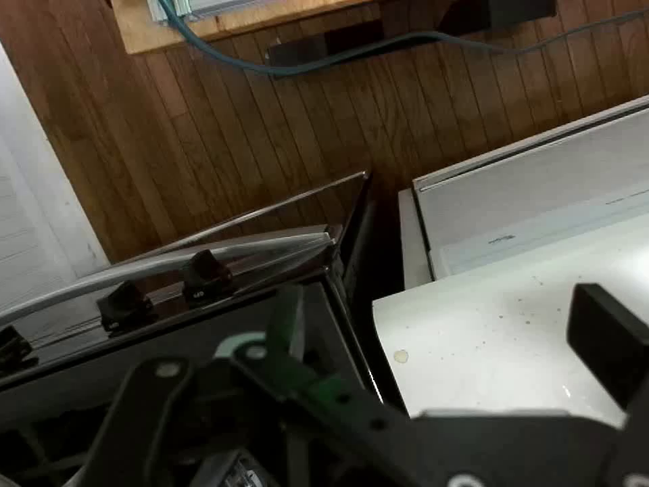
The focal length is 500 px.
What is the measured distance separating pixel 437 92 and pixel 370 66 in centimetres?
17.9

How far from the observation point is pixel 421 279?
515mm

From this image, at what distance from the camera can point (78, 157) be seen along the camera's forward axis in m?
1.400

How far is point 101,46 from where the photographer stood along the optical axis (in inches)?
51.43

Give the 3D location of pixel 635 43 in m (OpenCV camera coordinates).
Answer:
(0.721, -0.464, 1.127)

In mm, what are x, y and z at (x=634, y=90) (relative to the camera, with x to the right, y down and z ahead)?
(736, -364, 1152)

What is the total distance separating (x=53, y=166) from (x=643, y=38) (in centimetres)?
152.1

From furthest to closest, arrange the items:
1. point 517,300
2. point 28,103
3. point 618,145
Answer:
1. point 28,103
2. point 618,145
3. point 517,300

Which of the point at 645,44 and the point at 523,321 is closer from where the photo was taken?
the point at 523,321

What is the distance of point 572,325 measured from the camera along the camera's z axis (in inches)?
6.16

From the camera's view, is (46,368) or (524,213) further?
(524,213)

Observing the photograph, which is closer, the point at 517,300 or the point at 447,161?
the point at 517,300

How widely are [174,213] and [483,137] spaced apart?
85.2 centimetres

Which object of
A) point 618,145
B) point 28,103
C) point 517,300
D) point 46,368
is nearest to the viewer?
point 517,300

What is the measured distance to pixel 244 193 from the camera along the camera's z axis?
4.434 feet

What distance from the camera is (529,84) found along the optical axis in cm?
118.4

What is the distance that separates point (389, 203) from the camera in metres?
1.290

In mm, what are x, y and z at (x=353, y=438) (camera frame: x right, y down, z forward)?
(5, 32, 82)

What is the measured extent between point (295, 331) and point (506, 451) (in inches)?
2.45

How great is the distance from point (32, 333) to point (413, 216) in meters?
0.588

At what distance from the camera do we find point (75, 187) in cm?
142.7

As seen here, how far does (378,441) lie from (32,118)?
155.1 centimetres

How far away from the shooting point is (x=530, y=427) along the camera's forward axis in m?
0.092
